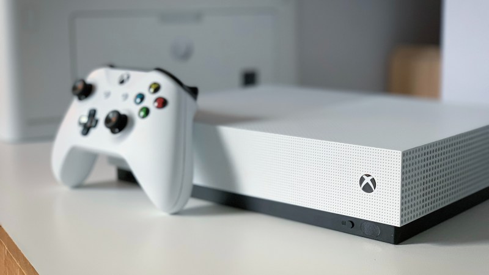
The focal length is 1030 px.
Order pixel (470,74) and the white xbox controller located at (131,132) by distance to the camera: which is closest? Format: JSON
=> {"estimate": "white xbox controller located at (131,132)"}
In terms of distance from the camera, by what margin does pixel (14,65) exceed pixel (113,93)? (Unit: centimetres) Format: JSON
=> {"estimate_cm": 30.3}
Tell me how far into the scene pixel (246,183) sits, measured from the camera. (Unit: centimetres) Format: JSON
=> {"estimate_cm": 103.3}
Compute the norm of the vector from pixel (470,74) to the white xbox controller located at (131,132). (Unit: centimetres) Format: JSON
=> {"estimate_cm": 46.0}
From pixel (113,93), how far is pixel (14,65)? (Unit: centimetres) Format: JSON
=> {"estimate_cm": 35.2}
